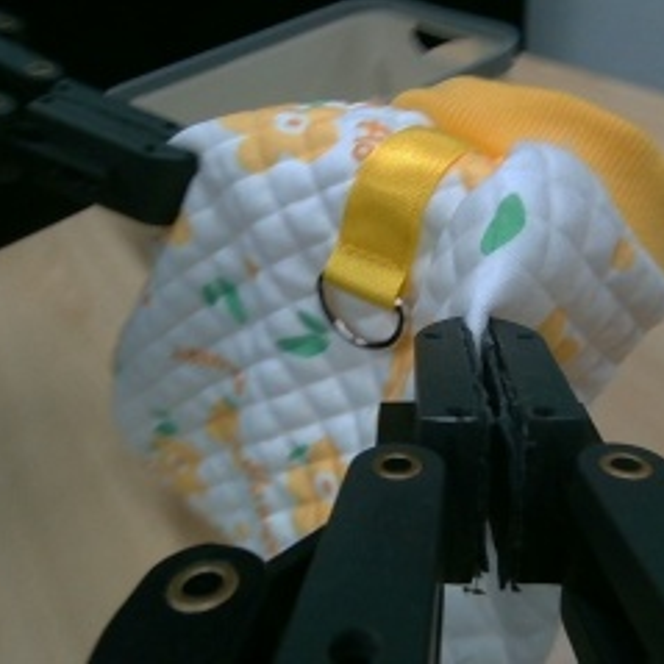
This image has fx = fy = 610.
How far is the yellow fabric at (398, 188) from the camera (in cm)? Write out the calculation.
Physical size ≈ 4.2 cm
Opposite edges: (351, 293), (426, 129)
Size in the image = sqrt((426 - 351)^2 + (293 - 129)^2) = 180 px
Depth = focal length * physical size / size in the image = 610 * 4.2 / 180 = 14.2 cm
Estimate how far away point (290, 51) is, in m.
0.488
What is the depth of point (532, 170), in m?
0.121
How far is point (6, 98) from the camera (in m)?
0.150
